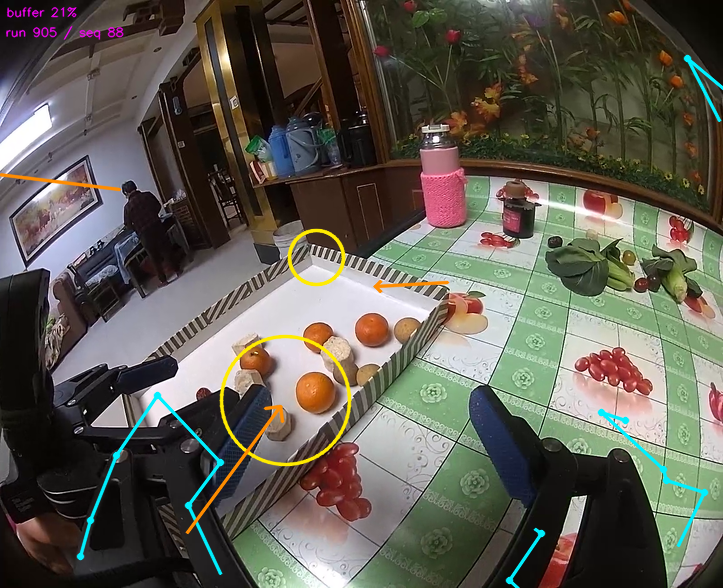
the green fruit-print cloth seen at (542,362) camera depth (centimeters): 22.1
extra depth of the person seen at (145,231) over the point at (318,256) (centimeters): 194.9
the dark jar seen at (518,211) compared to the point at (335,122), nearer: dark jar seen at (518,211)
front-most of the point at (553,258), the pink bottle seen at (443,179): point at (553,258)
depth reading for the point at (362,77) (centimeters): 104.8
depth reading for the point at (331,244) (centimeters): 170.2
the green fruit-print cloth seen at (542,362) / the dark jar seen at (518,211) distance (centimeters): 27.9
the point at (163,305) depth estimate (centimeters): 227.5
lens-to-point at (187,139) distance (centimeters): 245.5
